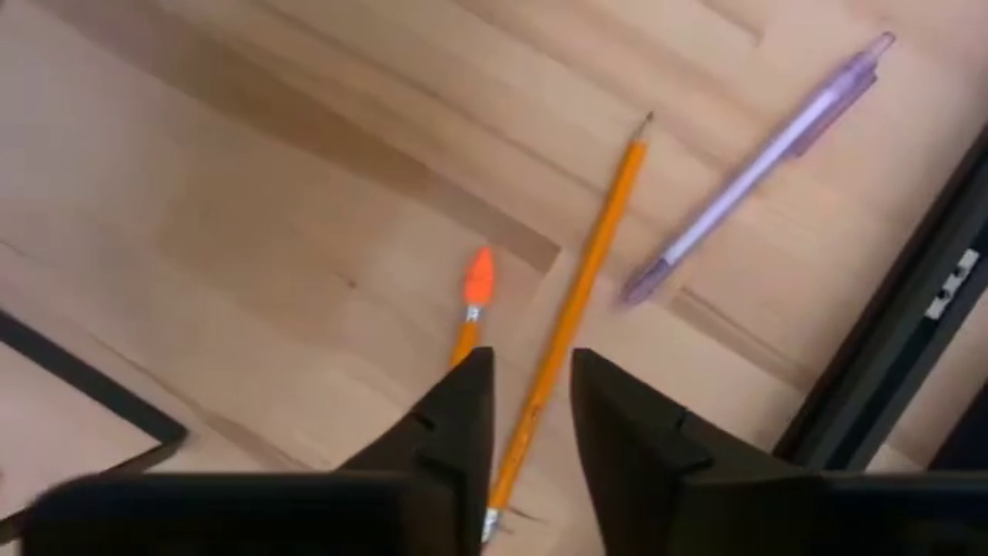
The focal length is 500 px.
Along the approach vector, what's the offset from the TCP to the orange pencil? (in centimeters) Answer in JSON.

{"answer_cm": 9.4}

how much sideways and how much vertical for the gripper to target the thin purple pen
(in centimeters) Answer in JSON. Count right and up as positive.

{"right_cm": 10.1, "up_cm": 3.0}

Please say distance from gripper finger tip until the black frame rail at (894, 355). (in centimeters) Answer in JSON.

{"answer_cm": 16.3}

Tell me how much farther the gripper must advance to line up with the thin purple pen. (in centimeters) Answer in JSON.

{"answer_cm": 11.1}

Which way is the orange pencil from the fingertips, left or right, and how far? (in centimeters) Answer in JSON. Count right as positive.

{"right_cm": 2.5}

